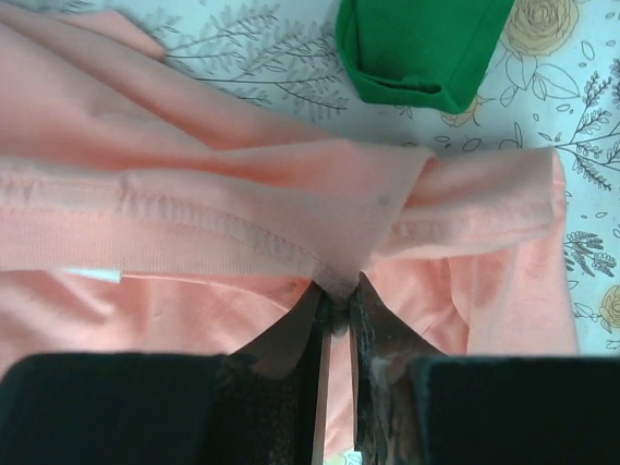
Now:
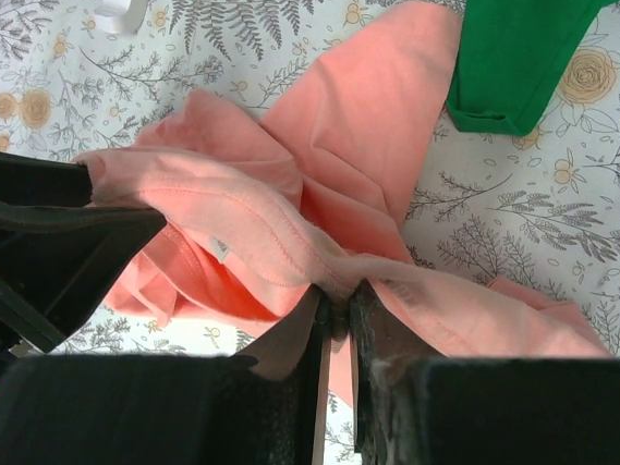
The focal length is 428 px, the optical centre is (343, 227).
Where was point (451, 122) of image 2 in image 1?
[351, 87]
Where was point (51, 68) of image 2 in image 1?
out of view
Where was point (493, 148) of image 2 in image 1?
[413, 126]
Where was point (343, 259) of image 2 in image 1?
moved
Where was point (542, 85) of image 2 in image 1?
[483, 29]
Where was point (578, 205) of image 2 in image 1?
hidden
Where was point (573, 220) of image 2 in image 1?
hidden
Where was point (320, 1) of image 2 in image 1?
out of view
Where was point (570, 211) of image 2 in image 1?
hidden
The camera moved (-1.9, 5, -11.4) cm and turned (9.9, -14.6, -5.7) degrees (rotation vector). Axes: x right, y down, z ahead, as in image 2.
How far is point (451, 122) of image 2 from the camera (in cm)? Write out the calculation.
Same point in image 1: (351, 87)
Lens distortion: small
Without the rotation = (351, 87) rotated by (-9.9, 14.6, 5.7) degrees = (471, 168)
Shift in y = 168 - 122 = 46 px
Pixels from centre = 168 - 227 = -59 px
Depth = (focal length × move down - pixels from centre × move ahead) / shift = (428 × 5 - (-59) × (-11.4)) / 46 = (2140 - 672.6) / 46 = 1467.4 / 46 = 31.9 cm
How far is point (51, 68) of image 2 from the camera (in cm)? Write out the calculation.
Same point in image 1: out of view, so can't triangulate
Depth by eye ≈ 42.0 cm
